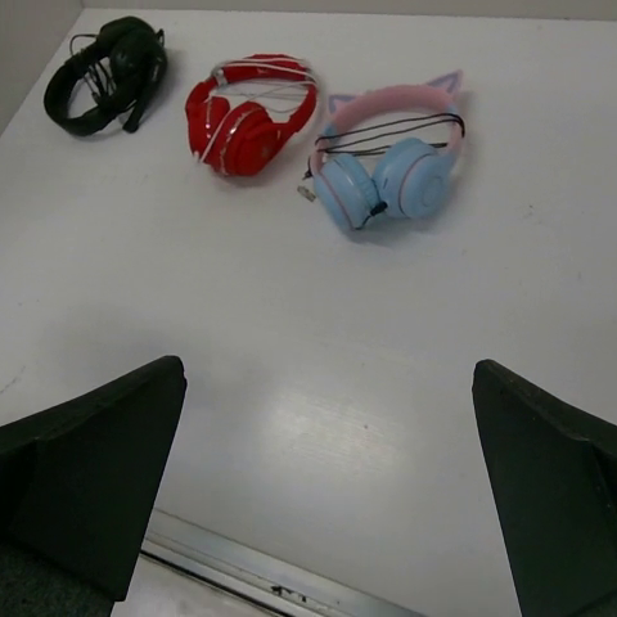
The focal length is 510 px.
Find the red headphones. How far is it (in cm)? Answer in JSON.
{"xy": [235, 140], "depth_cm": 58.3}
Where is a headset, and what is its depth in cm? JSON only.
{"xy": [406, 187], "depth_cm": 50.9}
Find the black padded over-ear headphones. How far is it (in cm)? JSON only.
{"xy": [124, 86], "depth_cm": 69.5}
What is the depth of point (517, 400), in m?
0.11
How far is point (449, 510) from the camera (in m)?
0.45
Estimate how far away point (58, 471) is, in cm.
8.5
